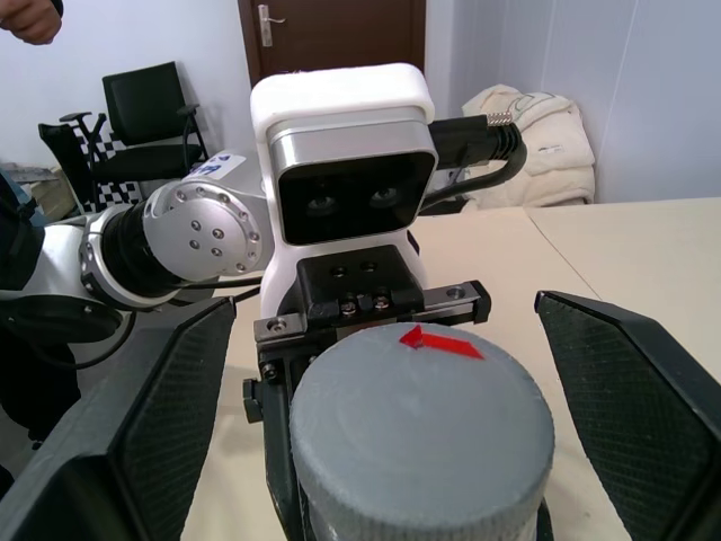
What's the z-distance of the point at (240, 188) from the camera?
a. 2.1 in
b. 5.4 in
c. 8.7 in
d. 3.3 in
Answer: c.
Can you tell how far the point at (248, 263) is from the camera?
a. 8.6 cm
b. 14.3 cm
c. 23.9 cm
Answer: c.
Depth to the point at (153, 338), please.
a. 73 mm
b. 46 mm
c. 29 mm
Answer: a.
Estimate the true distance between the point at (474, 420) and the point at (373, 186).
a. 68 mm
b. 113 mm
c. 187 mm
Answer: a.
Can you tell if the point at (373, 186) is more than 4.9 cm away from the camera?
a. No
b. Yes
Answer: b.
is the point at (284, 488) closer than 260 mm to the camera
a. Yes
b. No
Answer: a.
